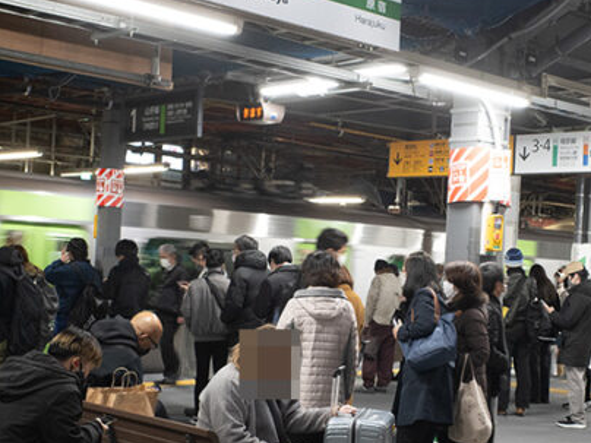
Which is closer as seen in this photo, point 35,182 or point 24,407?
point 24,407

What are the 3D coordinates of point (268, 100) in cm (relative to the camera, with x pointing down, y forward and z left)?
(-157, 1231, 33)

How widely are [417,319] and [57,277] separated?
5520 millimetres

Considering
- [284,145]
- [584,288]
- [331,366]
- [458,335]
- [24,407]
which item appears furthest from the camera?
[284,145]

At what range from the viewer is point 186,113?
1218 centimetres

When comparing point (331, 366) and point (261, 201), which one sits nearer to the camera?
point (331, 366)

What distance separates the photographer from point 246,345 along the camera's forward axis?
4.38 metres

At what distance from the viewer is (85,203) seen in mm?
12964

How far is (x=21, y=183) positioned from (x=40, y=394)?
888 centimetres

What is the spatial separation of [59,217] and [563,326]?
6.74m

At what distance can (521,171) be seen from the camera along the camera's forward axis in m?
13.8

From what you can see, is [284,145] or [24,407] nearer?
[24,407]

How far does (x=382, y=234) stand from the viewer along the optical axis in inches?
638

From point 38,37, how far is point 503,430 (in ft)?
19.8

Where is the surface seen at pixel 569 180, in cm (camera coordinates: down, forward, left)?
(-110, 2442, -732)

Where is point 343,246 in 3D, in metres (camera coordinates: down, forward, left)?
(0.18, 6.67, -0.35)

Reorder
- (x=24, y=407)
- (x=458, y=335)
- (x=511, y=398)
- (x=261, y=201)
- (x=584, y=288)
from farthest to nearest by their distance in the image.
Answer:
(x=261, y=201)
(x=511, y=398)
(x=584, y=288)
(x=458, y=335)
(x=24, y=407)

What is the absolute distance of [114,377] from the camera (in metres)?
6.20

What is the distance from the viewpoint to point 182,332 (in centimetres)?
1319

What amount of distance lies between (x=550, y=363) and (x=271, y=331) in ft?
28.3

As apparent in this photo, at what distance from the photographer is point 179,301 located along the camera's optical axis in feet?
34.4

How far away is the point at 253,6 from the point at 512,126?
961 centimetres

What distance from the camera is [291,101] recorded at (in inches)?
579
